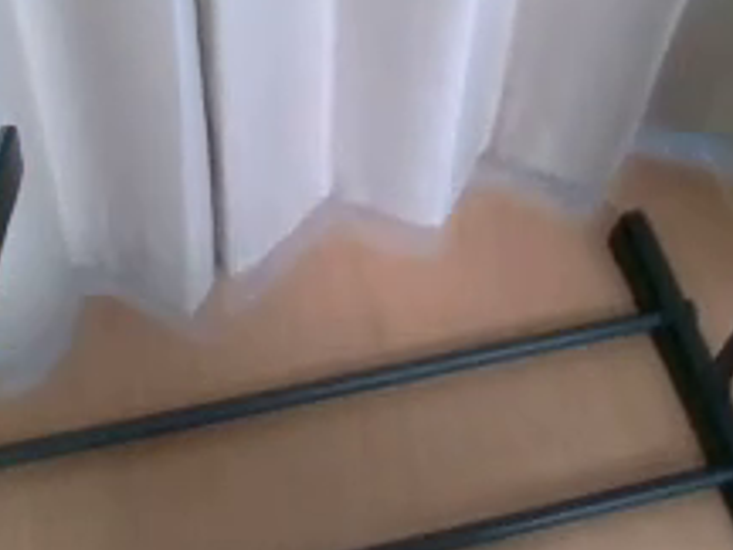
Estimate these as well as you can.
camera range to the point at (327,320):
1123 mm
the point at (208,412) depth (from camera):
1048 mm
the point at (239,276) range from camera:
1145 mm
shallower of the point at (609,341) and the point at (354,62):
The point at (354,62)
